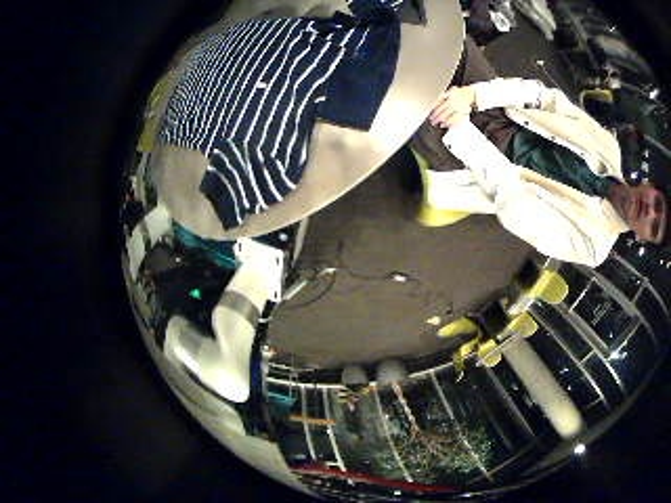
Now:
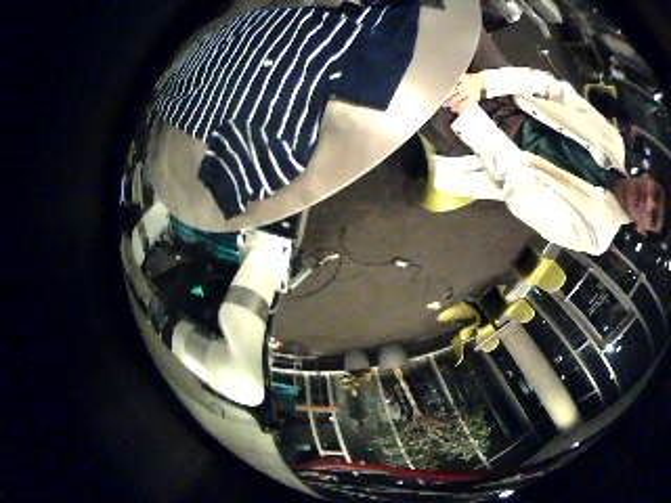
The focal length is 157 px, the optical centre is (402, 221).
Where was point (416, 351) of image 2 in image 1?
[415, 367]
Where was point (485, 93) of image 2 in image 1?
[476, 106]
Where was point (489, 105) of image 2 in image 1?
[480, 119]
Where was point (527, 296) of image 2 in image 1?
[529, 309]
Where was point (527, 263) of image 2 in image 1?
[528, 275]
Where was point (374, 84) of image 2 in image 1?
[357, 105]
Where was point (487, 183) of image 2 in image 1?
[479, 196]
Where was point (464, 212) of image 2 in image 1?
[462, 227]
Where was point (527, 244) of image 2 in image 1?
[528, 257]
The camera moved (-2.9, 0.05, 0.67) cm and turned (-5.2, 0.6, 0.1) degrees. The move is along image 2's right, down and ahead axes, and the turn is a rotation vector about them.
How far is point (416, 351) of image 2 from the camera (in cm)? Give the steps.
Same point in image 1: (415, 367)
Lens distortion: too large to triangulate
Estimated depth ≈ 271.3 cm
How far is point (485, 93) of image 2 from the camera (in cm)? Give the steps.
Same point in image 1: (476, 106)
Lens distortion: too large to triangulate
Estimated depth ≈ 36.4 cm
